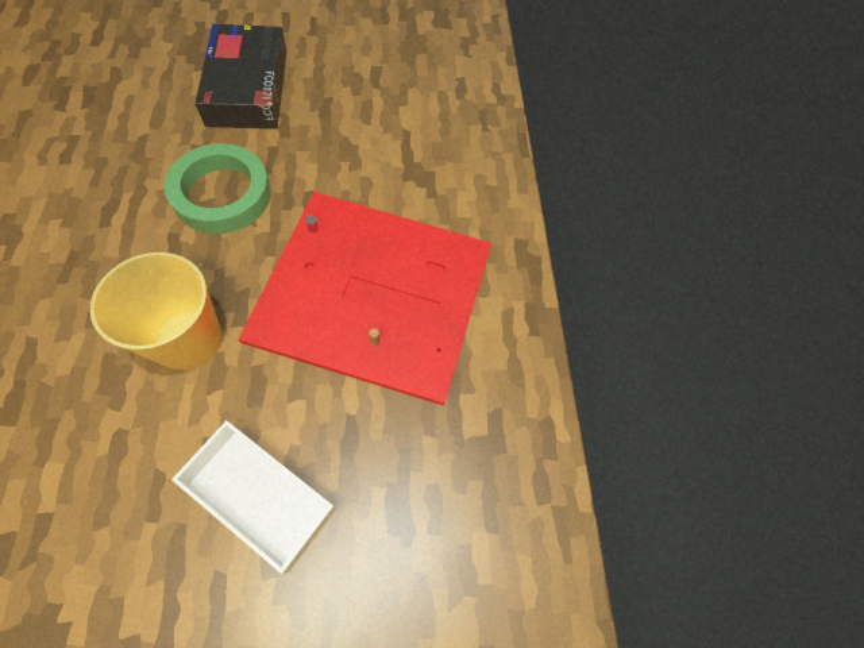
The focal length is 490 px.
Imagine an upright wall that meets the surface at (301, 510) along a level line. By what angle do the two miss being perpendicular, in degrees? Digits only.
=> 0
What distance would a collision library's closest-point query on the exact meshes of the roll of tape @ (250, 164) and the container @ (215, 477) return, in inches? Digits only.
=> 9
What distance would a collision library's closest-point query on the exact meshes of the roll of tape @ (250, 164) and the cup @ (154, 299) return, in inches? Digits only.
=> 4
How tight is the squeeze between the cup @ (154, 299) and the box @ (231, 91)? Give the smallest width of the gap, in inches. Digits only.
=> 10
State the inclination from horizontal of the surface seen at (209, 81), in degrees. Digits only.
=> 0
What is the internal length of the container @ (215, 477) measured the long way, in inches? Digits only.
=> 5
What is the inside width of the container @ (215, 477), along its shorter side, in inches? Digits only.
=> 2
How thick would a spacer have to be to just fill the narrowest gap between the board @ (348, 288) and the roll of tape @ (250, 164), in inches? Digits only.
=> 2
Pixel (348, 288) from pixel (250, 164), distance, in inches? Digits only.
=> 8
